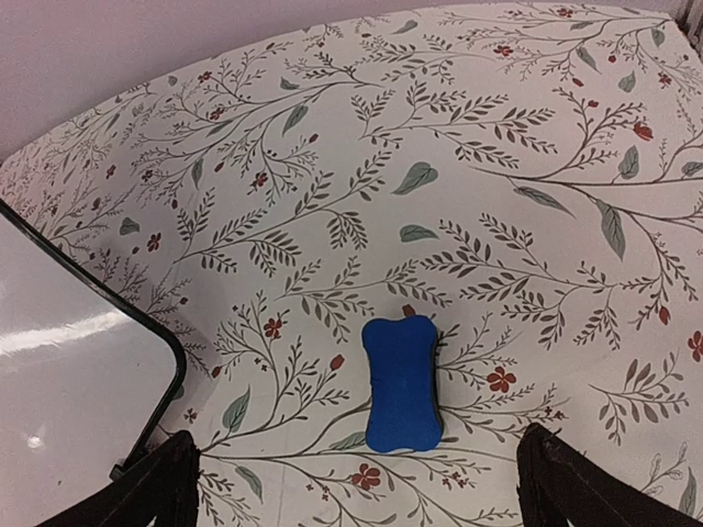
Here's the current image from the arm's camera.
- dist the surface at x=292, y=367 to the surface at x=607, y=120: 0.271 m
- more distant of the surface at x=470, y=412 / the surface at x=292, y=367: the surface at x=292, y=367
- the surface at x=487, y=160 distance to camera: 0.225 m
